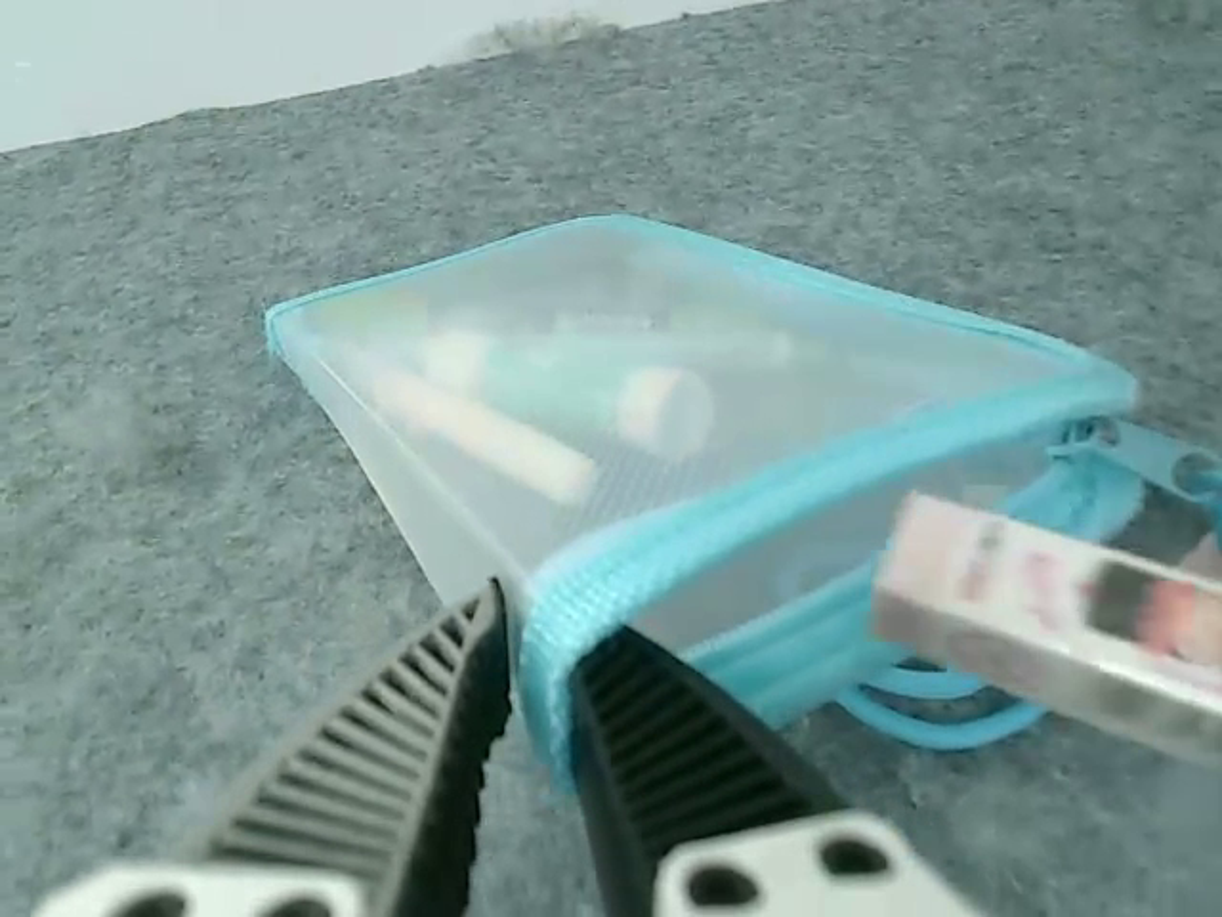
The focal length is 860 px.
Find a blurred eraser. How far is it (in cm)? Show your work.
Location: (1053, 612)
Endpoints: (1037, 701), (1083, 542)
Span in pixels = √((1083 - 1037)² + (701 - 542)²) = 166 px
Physical span ≈ 2.0 cm
Depth = focal length × physical span / span in pixels = 860 × 2.0 / 166 = 10.4 cm
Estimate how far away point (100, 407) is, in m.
0.28
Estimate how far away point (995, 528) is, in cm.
10.8
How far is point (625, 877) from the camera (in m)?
0.08
